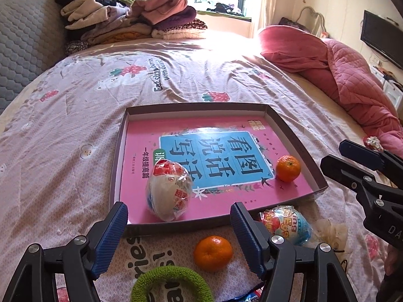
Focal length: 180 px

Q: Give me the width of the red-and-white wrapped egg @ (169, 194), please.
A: Probably around 4.7 cm.
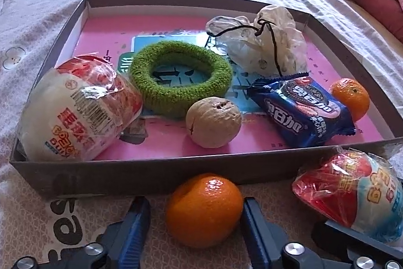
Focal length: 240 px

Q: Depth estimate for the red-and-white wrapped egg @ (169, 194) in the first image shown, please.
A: 17.2 cm or so.
